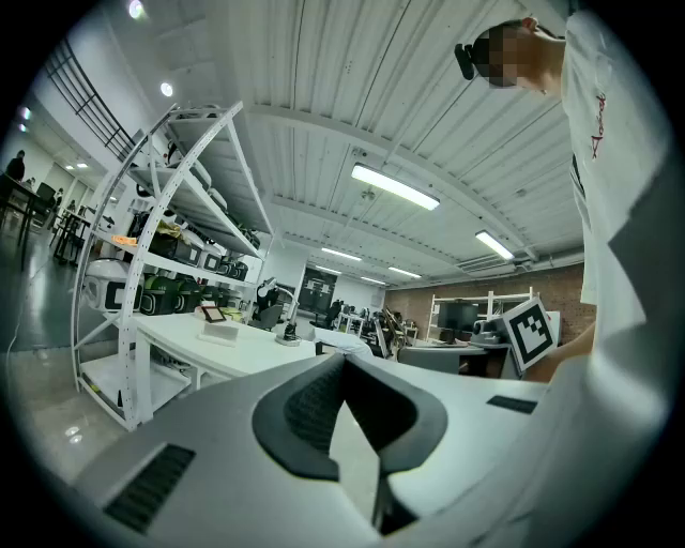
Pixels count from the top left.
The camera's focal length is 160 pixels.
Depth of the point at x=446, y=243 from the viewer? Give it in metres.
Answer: 3.290 metres
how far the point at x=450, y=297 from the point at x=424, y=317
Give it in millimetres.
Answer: 1000 millimetres
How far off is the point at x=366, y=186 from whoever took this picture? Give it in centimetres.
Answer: 237.6 centimetres
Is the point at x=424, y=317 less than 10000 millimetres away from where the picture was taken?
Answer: yes
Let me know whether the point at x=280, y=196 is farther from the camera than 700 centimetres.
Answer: no
